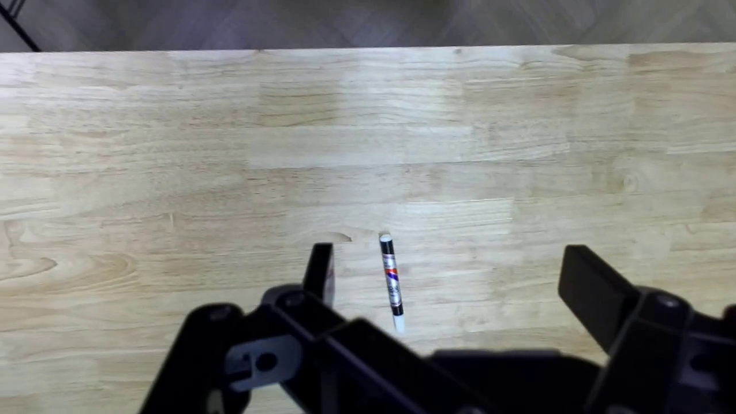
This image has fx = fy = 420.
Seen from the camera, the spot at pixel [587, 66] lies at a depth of five hundred twenty-two millimetres.
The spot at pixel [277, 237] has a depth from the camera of five hundred fifty millimetres.
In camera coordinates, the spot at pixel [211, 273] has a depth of five hundred fifty-seven millimetres.
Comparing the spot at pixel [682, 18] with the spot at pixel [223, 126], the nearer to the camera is the spot at pixel [223, 126].
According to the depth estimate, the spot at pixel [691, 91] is five hundred forty-three millimetres from the camera.
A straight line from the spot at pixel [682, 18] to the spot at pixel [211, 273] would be one thousand six hundred sixty millimetres long.
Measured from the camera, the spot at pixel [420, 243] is five hundred seventy-one millimetres away.
